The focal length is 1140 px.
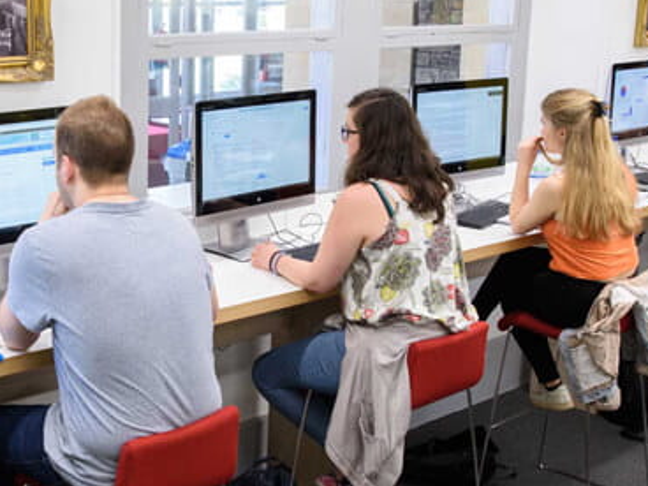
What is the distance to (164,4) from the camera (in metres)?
3.44

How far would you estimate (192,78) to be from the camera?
221 inches

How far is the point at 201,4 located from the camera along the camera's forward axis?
4.25m

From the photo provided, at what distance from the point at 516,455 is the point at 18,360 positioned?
77.1 inches

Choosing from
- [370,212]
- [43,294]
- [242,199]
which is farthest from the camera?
[242,199]

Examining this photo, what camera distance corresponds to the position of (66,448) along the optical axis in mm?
2415

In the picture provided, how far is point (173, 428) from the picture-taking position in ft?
7.95

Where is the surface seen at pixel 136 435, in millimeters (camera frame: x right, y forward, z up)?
(-377, 2389, -389)

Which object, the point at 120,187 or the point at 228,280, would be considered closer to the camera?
the point at 120,187

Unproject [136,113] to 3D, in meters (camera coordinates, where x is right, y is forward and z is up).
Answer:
(-0.55, 3.41, 0.38)

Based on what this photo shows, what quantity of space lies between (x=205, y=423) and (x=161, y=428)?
101 millimetres

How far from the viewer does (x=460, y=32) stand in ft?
14.4

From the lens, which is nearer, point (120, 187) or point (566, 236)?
point (120, 187)

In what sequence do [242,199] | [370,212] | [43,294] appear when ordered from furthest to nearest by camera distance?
[242,199] > [370,212] > [43,294]

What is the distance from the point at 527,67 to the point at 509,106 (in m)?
0.17

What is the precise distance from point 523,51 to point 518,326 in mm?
1486

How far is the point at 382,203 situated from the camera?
2791mm

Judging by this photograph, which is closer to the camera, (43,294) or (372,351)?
(43,294)

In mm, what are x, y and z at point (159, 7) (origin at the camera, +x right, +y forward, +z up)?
(-494, 3469, 710)

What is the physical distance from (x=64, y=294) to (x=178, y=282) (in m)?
0.22

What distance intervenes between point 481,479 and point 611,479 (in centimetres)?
45

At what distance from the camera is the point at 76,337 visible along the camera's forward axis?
91.1 inches

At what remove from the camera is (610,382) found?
3221 millimetres
